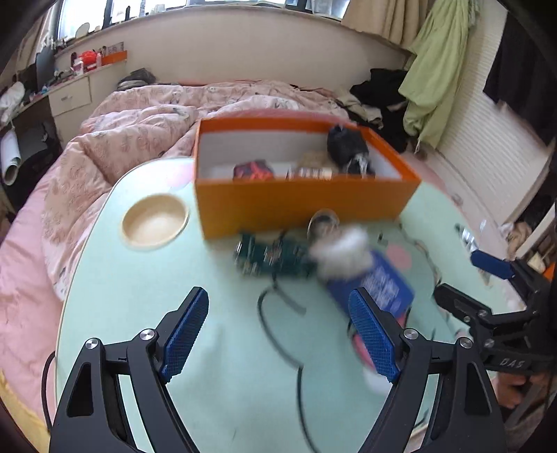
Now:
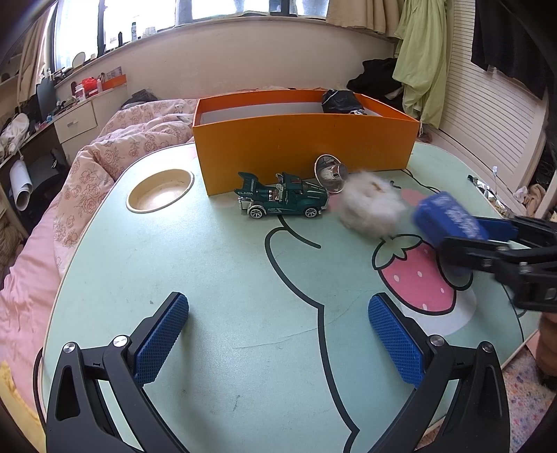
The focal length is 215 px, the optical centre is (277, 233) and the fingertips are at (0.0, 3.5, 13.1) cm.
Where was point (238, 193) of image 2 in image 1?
[235, 251]
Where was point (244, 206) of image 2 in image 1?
[240, 262]
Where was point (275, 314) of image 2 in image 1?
[261, 367]
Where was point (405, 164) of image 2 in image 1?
[396, 215]
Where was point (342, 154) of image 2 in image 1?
[338, 208]
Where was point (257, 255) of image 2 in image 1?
[249, 313]
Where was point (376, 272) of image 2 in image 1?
[348, 340]
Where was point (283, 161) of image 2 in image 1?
[281, 216]
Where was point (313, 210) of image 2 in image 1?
[303, 273]
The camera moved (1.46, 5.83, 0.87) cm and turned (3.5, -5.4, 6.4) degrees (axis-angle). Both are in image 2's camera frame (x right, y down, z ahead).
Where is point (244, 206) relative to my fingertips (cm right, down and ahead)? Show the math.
In image 1: (240, 262)
Lens distortion: small
Without the rotation = (240, 262) rotated by (-3.5, 5.4, -6.4) degrees = (264, 278)
Shift in y = 278 - 206 = 72 px
Pixels from centre = 278 - 233 = 45 px
Depth = (focal length · move down - pixels from centre · move ahead) / shift = (215 · 5.83 - 45 · 0.87) / 72 = (1253.45 - 39.15) / 72 = 1214.3 / 72 = 16.9 cm
Right of the camera = (x - centre x) · depth / focal length = (244 - 277) · 16.9 / 215 = -2.6 cm
Down from the camera = (y - centre y) · depth / focal length = (206 - 233) · 16.9 / 215 = -2.1 cm
From the fingertips = (right, down, depth) - fingertips = (-2.6, -2.1, 16.9) - (0.0, 3.5, 13.1) = (-2.6, -5.6, 3.8) cm
Would closing now pinch that exact spot? no
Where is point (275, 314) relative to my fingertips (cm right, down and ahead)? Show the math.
In image 1: (261, 367)
Lens distortion: too large to triangulate
Depth by eye ≈ 11.2 cm
Right of the camera ≈ -0.1 cm
Down from the camera ≈ 4.4 cm
From the fingertips = (right, down, depth) - fingertips = (-0.1, 4.4, 11.2) - (0.0, 3.5, 13.1) = (-0.1, 0.9, -1.9) cm
Would closing now pinch that exact spot? yes
